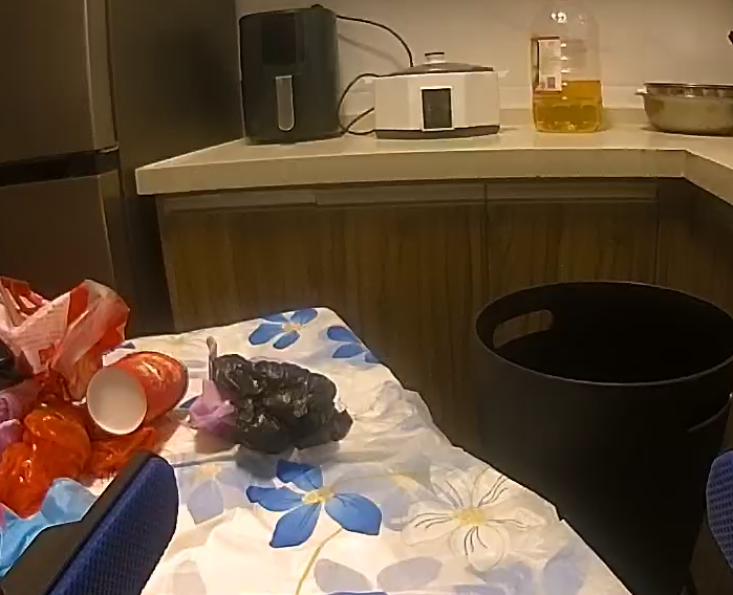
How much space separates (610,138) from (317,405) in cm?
86.8

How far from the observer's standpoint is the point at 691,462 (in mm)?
428

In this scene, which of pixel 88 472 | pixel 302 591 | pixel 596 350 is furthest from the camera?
pixel 596 350

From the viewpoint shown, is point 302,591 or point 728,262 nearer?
point 302,591

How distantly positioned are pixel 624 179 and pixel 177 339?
2.431ft

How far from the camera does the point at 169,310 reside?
1.27 m

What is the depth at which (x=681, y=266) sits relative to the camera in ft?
3.37

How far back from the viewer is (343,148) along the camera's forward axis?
1.19 metres

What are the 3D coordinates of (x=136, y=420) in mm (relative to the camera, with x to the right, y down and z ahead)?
(-174, 92, 462)

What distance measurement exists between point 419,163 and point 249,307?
422 mm

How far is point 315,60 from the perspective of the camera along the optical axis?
1376mm

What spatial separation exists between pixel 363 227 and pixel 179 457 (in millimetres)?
706

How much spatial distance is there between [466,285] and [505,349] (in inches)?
20.32

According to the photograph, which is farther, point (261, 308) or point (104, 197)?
point (261, 308)

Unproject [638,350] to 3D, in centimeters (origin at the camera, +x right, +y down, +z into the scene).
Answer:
(26.2, 5.3, 59.0)

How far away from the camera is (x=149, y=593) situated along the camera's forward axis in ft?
1.14

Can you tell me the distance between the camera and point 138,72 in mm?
1134

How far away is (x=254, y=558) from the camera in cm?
37.6

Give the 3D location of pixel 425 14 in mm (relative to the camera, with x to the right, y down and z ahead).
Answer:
(133, -697, 1487)

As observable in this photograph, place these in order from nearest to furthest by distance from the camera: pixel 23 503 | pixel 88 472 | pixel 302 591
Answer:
pixel 302 591 < pixel 23 503 < pixel 88 472

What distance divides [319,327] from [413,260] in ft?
1.33

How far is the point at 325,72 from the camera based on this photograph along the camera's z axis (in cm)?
140.0

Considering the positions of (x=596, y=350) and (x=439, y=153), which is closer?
(x=596, y=350)
